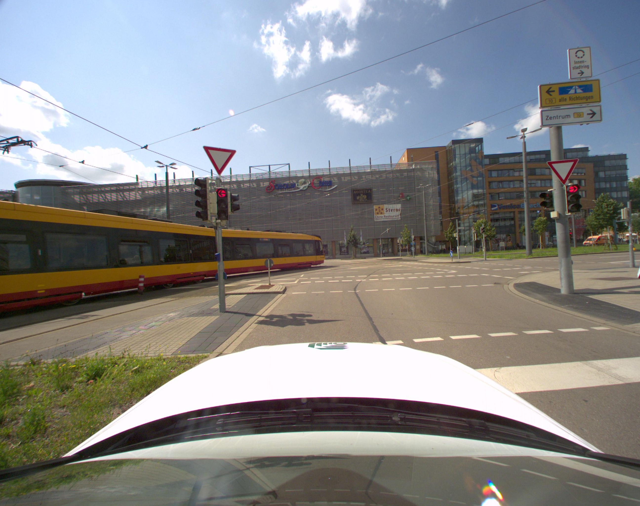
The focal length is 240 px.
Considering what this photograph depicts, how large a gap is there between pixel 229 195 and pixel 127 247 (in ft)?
21.8

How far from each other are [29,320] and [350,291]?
915 centimetres

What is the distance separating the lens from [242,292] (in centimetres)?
885

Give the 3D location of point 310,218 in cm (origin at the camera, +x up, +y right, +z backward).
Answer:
(865, -375, -6245)

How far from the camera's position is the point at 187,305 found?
7394 mm

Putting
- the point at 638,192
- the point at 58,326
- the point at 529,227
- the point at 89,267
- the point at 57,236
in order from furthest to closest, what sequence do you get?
1. the point at 638,192
2. the point at 529,227
3. the point at 89,267
4. the point at 57,236
5. the point at 58,326

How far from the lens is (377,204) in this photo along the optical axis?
201 ft

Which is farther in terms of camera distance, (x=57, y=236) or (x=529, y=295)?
(x=57, y=236)

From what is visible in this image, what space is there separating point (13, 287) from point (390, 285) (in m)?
12.2

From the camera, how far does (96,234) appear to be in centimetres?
897

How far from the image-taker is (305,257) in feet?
74.5

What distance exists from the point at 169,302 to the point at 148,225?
16.8ft

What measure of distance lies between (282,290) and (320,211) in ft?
179

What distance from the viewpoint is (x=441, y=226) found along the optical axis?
6614 cm

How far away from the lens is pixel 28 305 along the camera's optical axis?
711cm

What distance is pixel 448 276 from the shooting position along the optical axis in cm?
1257

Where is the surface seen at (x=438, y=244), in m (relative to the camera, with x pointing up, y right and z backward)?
(1.91, 29.67, -62.17)

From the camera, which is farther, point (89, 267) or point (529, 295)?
point (89, 267)

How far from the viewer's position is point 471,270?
15.1m

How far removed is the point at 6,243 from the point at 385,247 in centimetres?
6239

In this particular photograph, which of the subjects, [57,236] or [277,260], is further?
[277,260]

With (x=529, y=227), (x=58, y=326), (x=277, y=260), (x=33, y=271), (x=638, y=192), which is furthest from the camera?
(x=638, y=192)

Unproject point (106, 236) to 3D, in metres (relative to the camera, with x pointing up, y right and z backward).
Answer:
(0.60, -8.78, -9.65)
